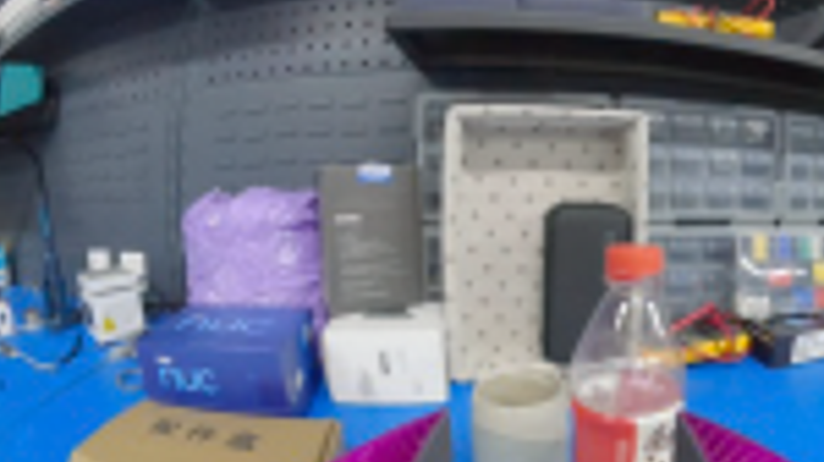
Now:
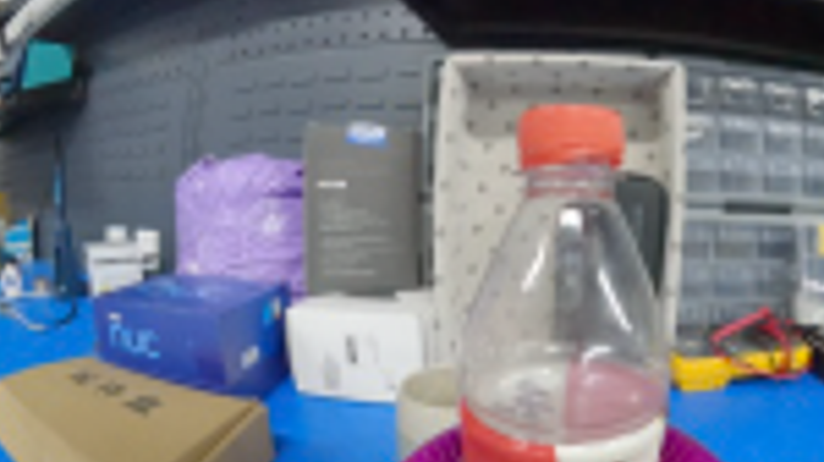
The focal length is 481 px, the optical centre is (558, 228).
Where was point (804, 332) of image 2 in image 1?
[743, 323]
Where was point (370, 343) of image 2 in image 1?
[400, 356]
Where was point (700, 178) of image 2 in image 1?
[654, 200]
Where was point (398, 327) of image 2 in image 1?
[423, 341]
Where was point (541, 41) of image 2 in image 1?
[511, 72]
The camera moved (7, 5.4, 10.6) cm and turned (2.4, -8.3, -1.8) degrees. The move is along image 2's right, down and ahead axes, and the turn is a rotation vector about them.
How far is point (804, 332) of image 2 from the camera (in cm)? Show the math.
In image 1: (743, 323)
Lens distortion: too large to triangulate
Depth ≈ 53.5 cm
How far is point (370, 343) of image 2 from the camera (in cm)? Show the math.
In image 1: (400, 356)
Lens distortion: too large to triangulate
Depth ≈ 42.7 cm
